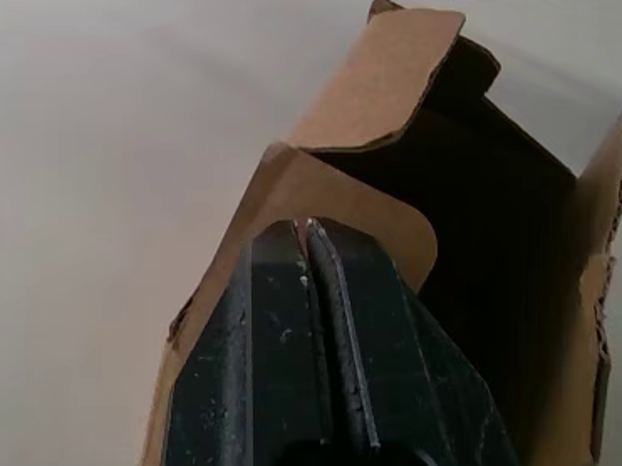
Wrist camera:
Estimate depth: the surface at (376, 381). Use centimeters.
6.3 centimeters
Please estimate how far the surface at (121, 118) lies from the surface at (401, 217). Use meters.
0.150 meters
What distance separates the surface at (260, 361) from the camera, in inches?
2.5 inches
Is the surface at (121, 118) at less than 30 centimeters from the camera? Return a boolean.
true
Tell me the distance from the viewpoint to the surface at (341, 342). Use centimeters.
6.8 centimeters
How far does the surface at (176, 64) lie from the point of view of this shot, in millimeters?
252 millimeters
